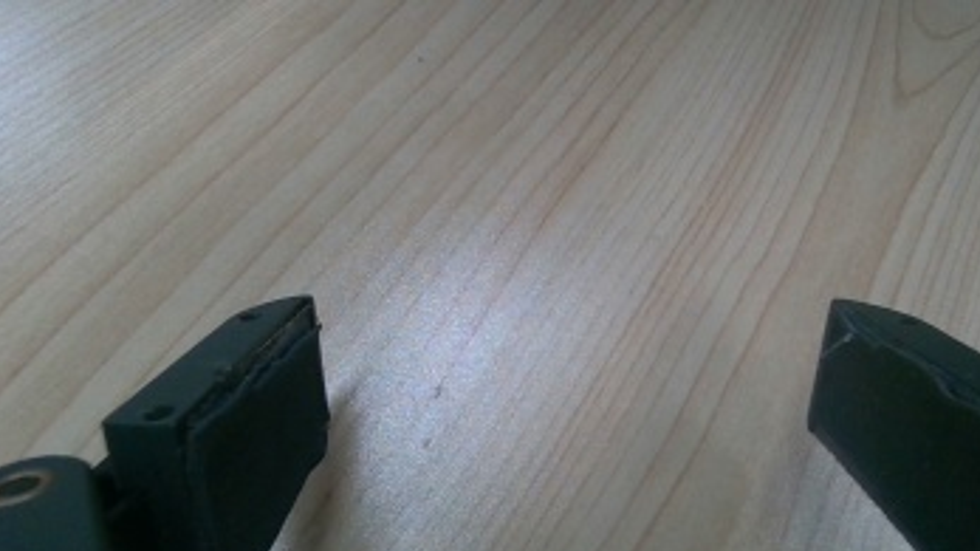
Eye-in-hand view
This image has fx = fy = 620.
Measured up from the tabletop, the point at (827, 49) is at 0.0 inches.
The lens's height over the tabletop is 4.2 inches.
